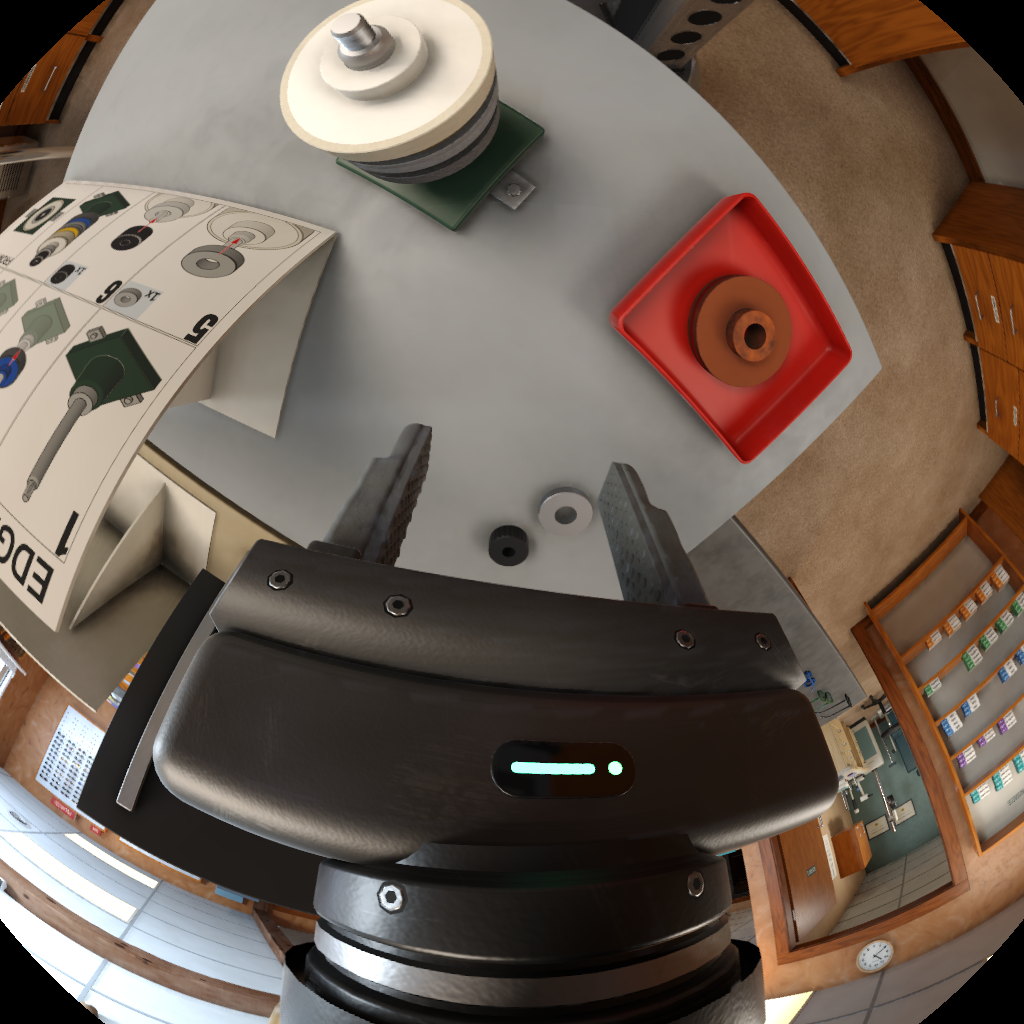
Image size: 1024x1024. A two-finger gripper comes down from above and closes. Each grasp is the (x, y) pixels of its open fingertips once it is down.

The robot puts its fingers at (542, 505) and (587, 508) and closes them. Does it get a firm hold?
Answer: No

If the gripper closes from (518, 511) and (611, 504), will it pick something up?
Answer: Yes

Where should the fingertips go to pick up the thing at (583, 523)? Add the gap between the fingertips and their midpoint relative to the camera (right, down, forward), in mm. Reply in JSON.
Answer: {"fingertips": [[527, 516], [602, 502]], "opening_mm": 71, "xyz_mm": [49, -2, 362]}

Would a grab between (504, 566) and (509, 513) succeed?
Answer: Yes

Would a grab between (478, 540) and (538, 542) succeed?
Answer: Yes

